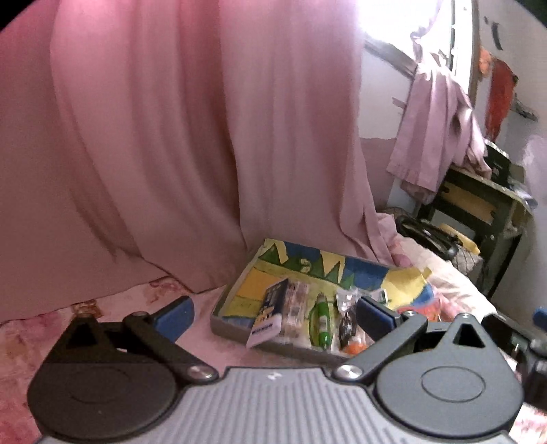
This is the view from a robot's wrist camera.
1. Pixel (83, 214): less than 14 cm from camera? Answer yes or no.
No
